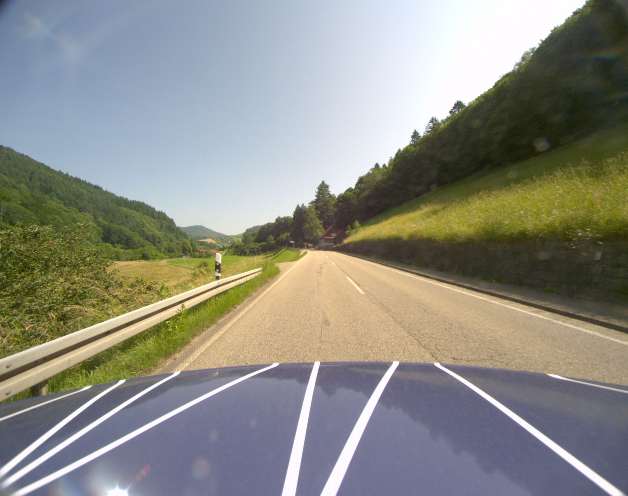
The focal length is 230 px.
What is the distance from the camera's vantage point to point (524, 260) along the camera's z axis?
7688 millimetres

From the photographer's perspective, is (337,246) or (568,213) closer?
(568,213)

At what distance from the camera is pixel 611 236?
216 inches

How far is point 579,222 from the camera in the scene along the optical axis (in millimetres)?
6328

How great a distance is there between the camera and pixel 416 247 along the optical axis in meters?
16.3

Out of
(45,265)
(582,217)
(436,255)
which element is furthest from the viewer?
(436,255)

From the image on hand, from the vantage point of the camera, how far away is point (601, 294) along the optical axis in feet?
17.9

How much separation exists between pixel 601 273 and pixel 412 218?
26.9 meters

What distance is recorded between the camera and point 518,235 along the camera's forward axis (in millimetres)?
7861

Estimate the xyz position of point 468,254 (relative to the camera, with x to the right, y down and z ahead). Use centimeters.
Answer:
(711, 30, 1058)

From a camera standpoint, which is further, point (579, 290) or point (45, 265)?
point (579, 290)

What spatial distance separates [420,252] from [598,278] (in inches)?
395

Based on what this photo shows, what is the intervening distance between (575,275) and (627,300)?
124 centimetres

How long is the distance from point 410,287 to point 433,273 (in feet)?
14.1

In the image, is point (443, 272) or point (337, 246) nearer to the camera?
point (443, 272)

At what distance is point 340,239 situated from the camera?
71.2 m

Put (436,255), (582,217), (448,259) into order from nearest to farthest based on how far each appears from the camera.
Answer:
(582,217) < (448,259) < (436,255)

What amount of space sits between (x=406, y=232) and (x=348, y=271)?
763 centimetres

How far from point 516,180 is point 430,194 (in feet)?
185

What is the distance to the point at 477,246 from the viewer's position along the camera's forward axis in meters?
10.1

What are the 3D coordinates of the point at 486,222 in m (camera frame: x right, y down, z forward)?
(7.33, -1.10, 9.76)

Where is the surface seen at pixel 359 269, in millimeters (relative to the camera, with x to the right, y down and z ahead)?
(3104, 1475, 15590)

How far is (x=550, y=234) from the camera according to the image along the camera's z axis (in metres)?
6.95
